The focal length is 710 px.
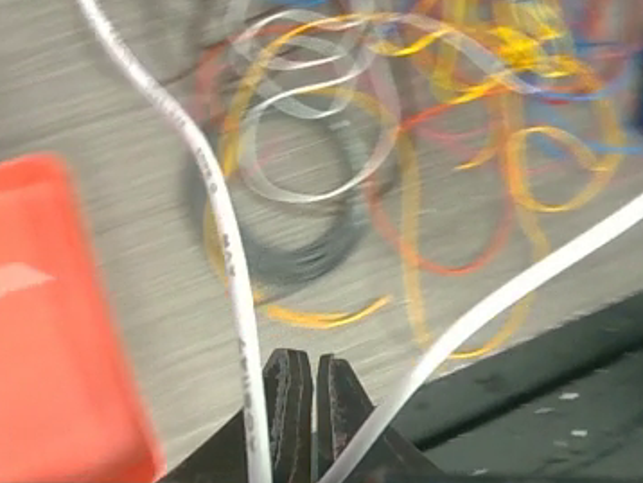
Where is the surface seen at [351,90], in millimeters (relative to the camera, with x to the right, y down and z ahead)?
(20, -100, 478)

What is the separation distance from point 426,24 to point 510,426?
0.946 feet

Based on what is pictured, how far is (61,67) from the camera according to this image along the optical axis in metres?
0.425

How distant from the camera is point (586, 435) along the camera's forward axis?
50.6cm

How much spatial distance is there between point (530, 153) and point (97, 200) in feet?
0.996

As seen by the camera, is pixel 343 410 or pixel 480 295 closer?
pixel 343 410

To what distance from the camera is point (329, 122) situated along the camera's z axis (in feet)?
1.544

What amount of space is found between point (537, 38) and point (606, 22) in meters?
0.067

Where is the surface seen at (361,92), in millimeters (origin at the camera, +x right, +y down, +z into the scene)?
(27, -100, 480)

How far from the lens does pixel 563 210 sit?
521mm

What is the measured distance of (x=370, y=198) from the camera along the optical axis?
47.4 cm

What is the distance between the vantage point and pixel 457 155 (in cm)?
49.8

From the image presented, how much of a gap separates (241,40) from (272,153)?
74 millimetres

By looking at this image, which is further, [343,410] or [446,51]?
[446,51]

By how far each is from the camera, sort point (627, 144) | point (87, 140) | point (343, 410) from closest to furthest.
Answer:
point (343, 410)
point (87, 140)
point (627, 144)

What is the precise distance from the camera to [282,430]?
95mm

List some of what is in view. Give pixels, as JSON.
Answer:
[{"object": "white cable", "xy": [223, 223]}]

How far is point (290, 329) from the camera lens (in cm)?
45.1
